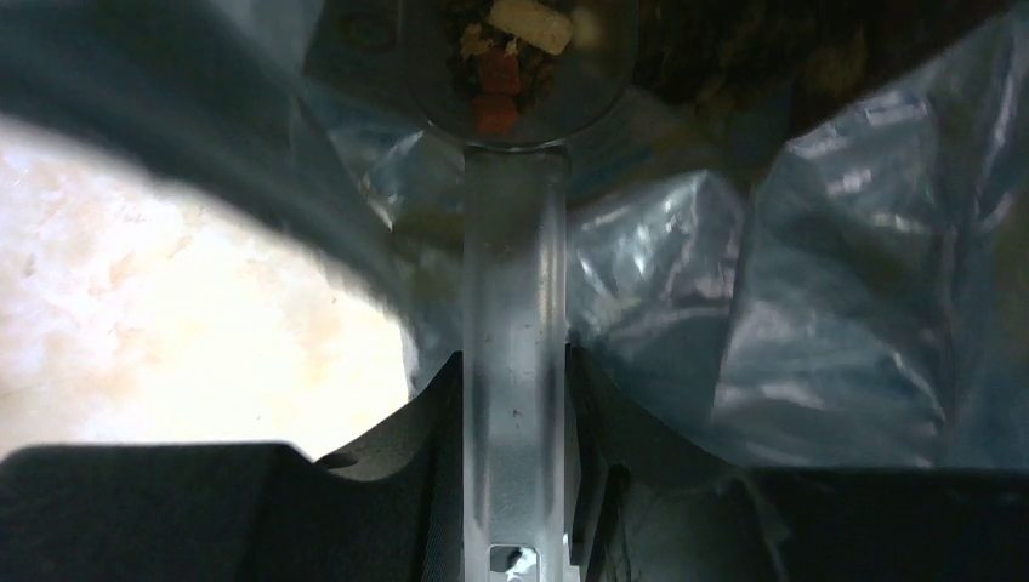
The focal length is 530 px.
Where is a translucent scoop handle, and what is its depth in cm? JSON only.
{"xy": [516, 181], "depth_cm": 12.5}
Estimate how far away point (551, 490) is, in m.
0.12
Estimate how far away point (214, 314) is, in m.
0.26
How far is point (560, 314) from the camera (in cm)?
12.4
